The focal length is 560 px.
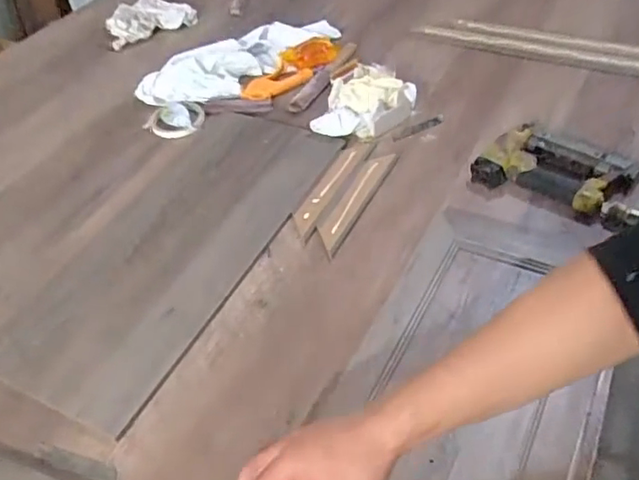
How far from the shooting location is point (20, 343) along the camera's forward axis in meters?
0.65

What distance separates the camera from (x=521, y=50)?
3.306 ft

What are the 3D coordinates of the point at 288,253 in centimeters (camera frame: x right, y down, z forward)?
(-3.9, 1.7, 74.5)

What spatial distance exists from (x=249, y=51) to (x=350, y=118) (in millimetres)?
304

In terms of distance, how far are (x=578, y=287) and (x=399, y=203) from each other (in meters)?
0.41

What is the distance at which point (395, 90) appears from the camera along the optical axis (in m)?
0.92

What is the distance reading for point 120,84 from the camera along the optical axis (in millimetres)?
1105

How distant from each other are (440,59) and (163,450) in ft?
2.83

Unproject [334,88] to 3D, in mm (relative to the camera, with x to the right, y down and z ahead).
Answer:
(29, -257, 967)

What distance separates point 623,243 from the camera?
390mm

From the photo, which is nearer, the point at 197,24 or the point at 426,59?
the point at 426,59

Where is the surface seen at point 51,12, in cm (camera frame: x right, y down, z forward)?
(-106.7, -91.3, 236.4)

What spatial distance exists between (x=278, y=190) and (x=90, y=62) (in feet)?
1.79

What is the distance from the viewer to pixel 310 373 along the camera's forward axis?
62.2 cm

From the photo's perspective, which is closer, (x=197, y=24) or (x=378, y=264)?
(x=378, y=264)

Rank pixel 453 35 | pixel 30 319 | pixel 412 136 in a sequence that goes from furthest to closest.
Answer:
pixel 453 35, pixel 412 136, pixel 30 319

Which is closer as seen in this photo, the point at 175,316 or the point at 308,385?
the point at 308,385

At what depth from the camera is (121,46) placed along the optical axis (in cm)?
115.9

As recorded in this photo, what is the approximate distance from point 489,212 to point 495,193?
3.5 centimetres

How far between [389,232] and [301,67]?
43.4cm

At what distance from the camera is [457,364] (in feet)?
1.40

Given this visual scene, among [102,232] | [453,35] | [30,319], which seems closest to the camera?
[30,319]

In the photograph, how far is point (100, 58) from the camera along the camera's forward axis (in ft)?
3.72
